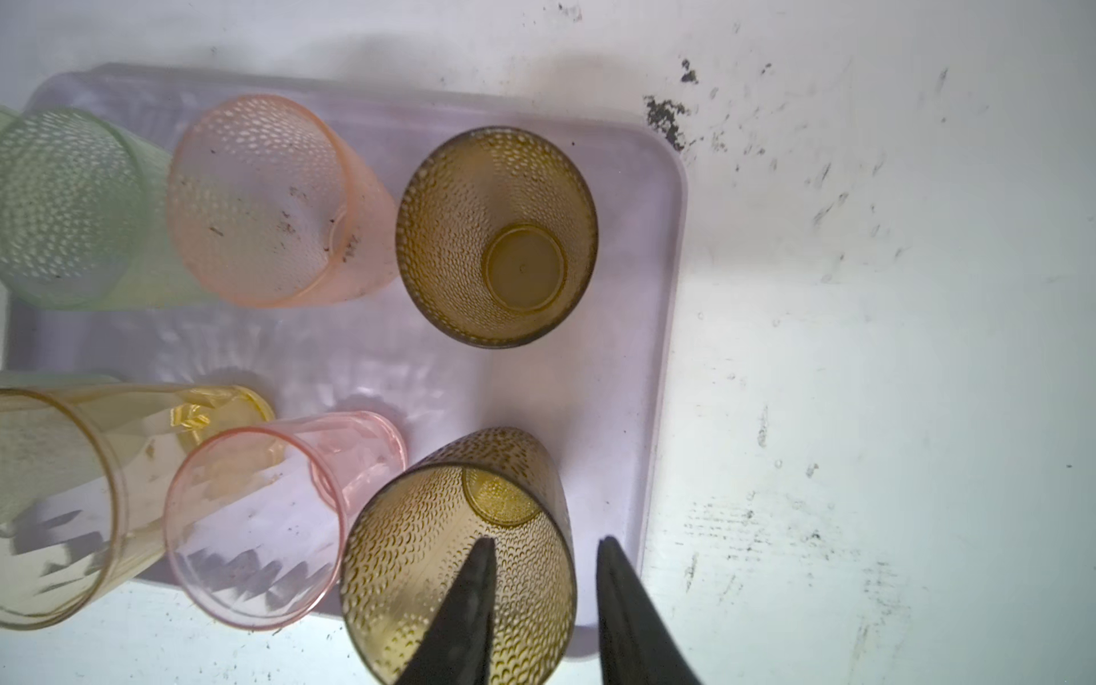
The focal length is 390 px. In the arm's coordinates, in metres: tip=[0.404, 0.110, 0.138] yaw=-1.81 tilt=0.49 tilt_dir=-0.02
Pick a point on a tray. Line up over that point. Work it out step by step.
Tray: pixel (623, 355)
Going straight down, the gripper lands at: (552, 505)
Gap right in the image ≈ 0.030 m
Gap up in the image ≈ 0.040 m
Image right, in the arm's axes = (cos(yaw), sin(yaw)) = (cos(-1.81), sin(-1.81)) = (-0.237, -0.972)
Image up, in the arm's axes = (-sin(yaw), cos(yaw)) = (0.972, -0.237)
Move = gap right × image right + gap up × image up = 0.030 × (-0.237, -0.972) + 0.040 × (0.972, -0.237) = (0.032, -0.039) m
Target = tip + move = (0.404, 0.110) + (0.032, -0.039) = (0.436, 0.071) m
Length of the move = √(0.032² + (-0.039)²) = 0.050 m
Lined up before the move (within 0.02 m)? 0.050 ≥ 0.02, so no
